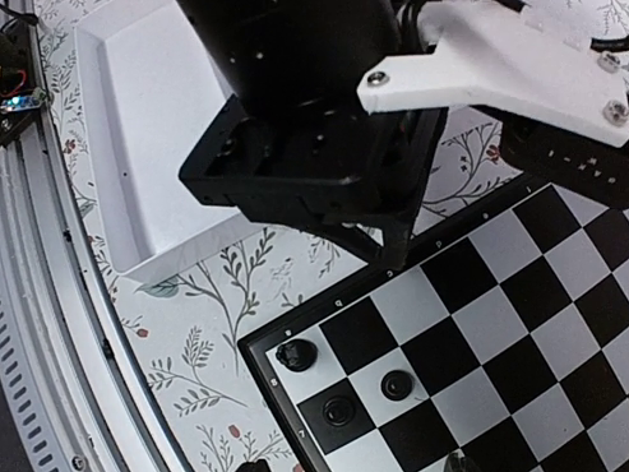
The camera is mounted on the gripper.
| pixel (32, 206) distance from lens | 0.319 metres |
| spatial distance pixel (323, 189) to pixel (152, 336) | 0.201 metres |
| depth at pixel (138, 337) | 0.264 metres |
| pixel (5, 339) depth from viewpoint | 0.283 metres |
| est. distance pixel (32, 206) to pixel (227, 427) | 0.248 metres |
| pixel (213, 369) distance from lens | 0.249 metres |
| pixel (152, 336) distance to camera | 0.262 metres |
